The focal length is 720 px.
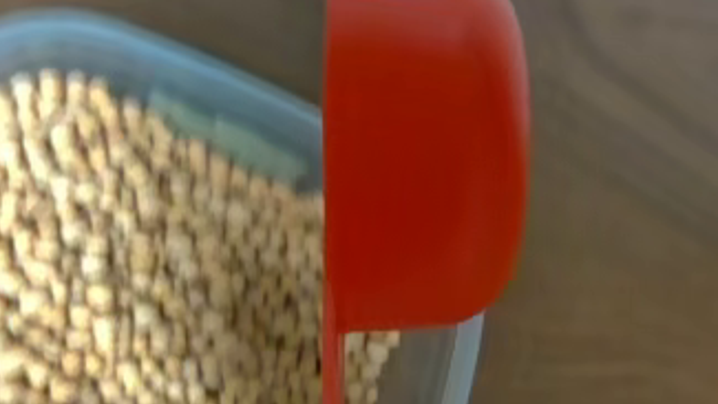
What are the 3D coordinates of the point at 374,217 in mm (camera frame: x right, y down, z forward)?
(2, 2, 99)

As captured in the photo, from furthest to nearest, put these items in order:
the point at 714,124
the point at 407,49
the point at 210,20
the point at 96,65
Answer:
1. the point at 714,124
2. the point at 210,20
3. the point at 96,65
4. the point at 407,49

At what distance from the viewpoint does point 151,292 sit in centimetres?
19.5

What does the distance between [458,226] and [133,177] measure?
0.394 feet

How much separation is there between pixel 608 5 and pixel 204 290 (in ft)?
0.926

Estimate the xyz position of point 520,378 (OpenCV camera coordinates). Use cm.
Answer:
(6.8, 7.5, 30.4)

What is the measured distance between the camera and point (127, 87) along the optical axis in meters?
0.193

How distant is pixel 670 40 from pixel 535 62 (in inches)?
3.91

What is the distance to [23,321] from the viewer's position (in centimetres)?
17.4

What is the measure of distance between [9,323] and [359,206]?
0.384 ft

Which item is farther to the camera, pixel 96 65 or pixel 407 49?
pixel 96 65

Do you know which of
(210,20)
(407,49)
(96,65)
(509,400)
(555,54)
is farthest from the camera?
(555,54)

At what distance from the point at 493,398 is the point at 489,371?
1.1 cm

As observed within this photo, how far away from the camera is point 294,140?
0.209 meters

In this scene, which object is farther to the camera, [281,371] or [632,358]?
[632,358]

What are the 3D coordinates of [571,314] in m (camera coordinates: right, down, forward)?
(0.095, 0.051, 0.322)

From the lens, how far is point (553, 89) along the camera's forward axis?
0.355m

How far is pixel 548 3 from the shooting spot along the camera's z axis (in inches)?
14.45

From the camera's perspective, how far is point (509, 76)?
0.339 ft

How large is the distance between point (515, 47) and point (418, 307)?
4.1 cm

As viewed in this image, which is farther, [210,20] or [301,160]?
[210,20]

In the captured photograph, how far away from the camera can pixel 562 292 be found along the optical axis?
1.058 feet

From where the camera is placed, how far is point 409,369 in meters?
0.217
